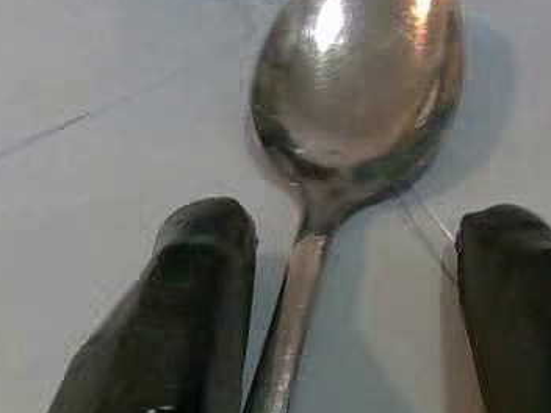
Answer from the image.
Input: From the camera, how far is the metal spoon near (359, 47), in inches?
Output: It's roughly 4.8 inches from the lens.
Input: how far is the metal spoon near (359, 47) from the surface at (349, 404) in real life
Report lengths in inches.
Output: My estimate is 2.6 inches.
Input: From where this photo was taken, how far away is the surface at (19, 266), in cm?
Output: 11.4 centimeters or so.
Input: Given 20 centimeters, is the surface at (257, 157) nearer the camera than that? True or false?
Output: True.
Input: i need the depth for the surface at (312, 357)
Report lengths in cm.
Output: About 9.7 centimeters.
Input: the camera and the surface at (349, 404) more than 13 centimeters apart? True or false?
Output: False.
